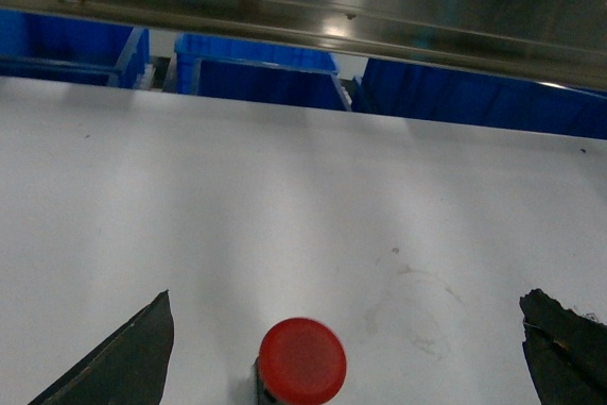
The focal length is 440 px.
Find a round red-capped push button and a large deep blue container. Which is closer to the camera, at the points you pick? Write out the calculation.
Round red-capped push button: pixel (302, 359), depth ≈ 18.1 cm
Large deep blue container: pixel (406, 90), depth ≈ 78.6 cm
Compare the depths: 18.1 < 78.6
Answer: round red-capped push button
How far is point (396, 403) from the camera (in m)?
0.254
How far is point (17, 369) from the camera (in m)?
0.226
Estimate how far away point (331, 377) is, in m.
0.179
